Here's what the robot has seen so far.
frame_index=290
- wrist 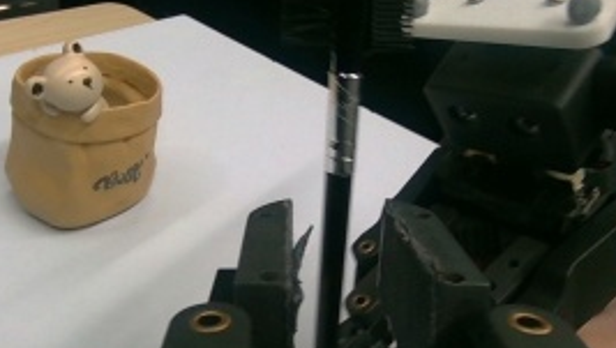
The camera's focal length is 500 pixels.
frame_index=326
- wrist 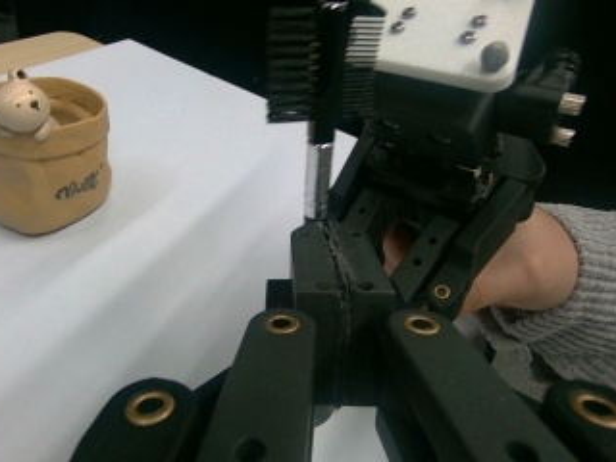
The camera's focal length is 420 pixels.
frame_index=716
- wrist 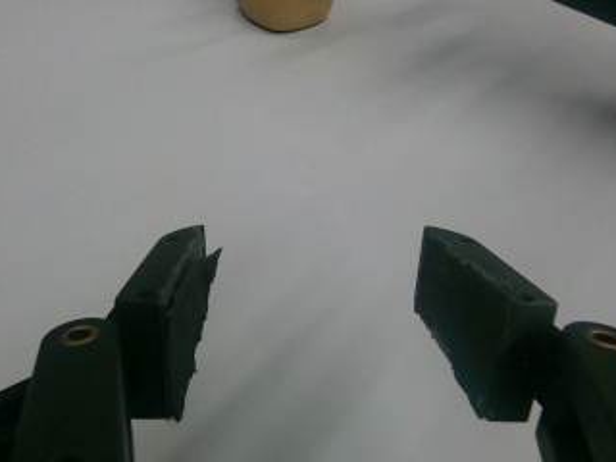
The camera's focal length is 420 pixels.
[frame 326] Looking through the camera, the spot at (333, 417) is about 243 mm away.
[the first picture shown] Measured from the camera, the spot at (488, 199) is 158 mm away.
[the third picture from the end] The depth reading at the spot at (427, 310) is 79 mm.
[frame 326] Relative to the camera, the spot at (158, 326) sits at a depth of 250 mm.
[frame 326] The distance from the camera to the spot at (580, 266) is 216 mm.
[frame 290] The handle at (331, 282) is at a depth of 106 mm.
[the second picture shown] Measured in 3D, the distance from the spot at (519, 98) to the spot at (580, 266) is 132 mm.
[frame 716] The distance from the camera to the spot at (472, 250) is 92 mm.
